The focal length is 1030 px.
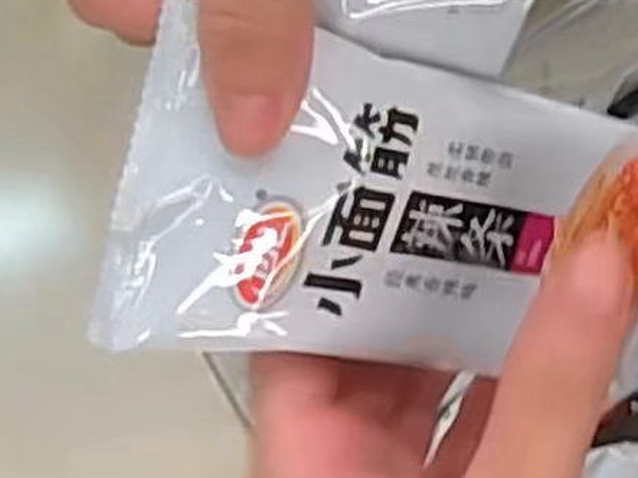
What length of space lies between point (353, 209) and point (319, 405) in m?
0.044

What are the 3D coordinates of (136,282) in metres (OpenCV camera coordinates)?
(-0.037, 0.009, 0.208)

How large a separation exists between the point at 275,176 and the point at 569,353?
65 mm

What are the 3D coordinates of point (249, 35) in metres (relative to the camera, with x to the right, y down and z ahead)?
(-0.012, -0.035, 0.179)

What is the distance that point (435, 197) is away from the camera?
21.2 centimetres

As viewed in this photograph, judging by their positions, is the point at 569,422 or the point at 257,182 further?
the point at 257,182

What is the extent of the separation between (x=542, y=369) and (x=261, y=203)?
0.206 feet

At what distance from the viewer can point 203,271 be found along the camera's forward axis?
20.8 cm

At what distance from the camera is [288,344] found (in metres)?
0.217

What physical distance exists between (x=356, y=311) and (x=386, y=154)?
0.035m

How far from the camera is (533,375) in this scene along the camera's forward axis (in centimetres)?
18.5

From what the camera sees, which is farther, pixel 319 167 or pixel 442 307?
pixel 442 307

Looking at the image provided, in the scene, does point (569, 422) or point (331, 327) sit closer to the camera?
point (569, 422)

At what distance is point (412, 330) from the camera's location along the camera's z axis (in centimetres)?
22.5

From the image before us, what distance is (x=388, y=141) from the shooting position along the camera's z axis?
204mm

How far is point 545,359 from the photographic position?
0.607 feet

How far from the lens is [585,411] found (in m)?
0.182

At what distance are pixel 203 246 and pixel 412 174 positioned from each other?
4.4 cm

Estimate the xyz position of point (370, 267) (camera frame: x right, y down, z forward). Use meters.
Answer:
(0.011, 0.006, 0.215)

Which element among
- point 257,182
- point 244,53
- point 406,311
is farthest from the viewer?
point 406,311

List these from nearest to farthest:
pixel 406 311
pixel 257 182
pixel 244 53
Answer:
pixel 244 53 < pixel 257 182 < pixel 406 311

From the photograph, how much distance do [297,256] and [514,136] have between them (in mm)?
52

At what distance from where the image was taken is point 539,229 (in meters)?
0.225
